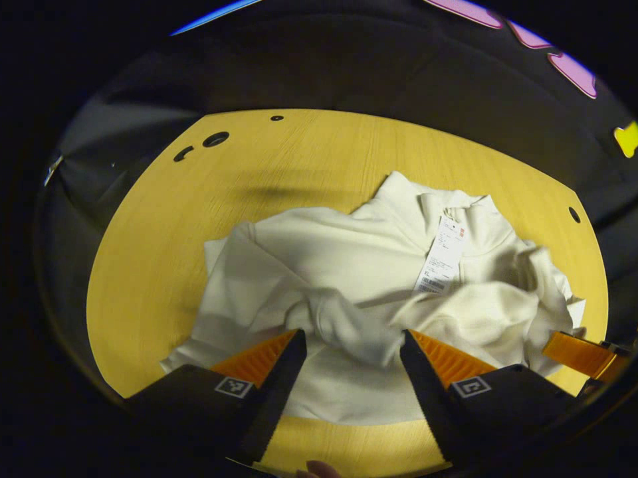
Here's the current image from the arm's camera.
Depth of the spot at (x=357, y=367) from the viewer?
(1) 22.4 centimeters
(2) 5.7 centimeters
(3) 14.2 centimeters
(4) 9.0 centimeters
3
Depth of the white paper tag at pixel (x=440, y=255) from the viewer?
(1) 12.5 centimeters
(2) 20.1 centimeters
2
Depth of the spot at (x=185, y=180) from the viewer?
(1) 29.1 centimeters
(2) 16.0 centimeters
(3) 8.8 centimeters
1
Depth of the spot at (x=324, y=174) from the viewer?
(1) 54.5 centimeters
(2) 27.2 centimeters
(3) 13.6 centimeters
2
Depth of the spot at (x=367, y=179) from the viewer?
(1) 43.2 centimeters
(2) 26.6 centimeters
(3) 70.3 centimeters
2
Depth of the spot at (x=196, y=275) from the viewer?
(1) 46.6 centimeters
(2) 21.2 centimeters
2
